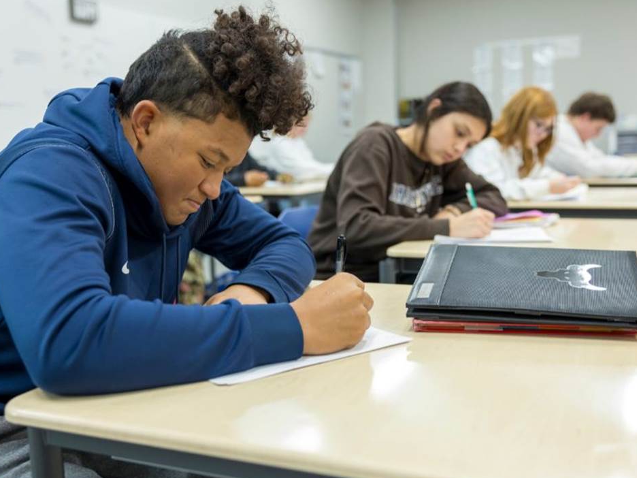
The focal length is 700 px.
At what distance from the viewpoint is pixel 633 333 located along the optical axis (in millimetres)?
962

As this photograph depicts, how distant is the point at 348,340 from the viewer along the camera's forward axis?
2.97ft

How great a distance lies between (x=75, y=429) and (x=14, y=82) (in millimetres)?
3264

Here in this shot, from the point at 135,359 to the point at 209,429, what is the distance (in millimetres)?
130

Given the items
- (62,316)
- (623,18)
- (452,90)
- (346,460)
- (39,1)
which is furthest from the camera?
(623,18)

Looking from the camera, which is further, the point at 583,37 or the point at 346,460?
the point at 583,37

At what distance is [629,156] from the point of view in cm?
587

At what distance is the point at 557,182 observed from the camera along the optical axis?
111 inches

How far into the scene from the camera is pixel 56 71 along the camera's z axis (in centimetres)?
376

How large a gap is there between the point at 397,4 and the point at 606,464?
764cm

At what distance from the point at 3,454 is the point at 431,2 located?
7.38 meters

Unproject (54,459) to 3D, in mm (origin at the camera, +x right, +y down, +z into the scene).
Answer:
(-288, 241, 757)

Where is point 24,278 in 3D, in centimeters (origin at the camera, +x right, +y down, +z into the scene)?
(-32, 4, 75)

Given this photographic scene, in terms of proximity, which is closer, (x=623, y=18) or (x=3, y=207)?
(x=3, y=207)

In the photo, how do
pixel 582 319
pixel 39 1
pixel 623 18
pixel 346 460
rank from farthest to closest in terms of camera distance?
pixel 623 18
pixel 39 1
pixel 582 319
pixel 346 460

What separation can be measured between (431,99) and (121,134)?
1.37 m

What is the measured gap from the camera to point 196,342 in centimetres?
78

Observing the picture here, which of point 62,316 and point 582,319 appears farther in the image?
point 582,319

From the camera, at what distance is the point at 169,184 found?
102 cm

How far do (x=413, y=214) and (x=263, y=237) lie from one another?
3.12ft

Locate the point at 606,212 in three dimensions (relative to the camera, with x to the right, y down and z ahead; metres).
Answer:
(1.06, -0.10, 2.58)

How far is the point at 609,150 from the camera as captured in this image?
6.67 metres

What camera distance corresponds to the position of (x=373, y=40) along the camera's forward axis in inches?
303
